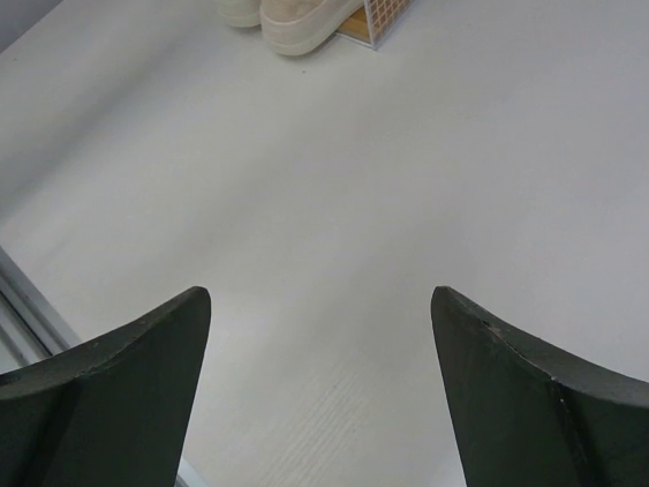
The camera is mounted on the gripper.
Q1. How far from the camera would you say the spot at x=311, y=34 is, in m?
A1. About 0.529 m

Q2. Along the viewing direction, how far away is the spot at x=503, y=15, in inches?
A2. About 20.7 in

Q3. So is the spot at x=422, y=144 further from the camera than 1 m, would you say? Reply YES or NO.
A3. NO

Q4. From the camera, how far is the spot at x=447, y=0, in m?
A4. About 0.555 m

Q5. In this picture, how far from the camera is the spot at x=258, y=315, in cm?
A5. About 43.7 cm

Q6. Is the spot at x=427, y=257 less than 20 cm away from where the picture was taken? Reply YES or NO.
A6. NO

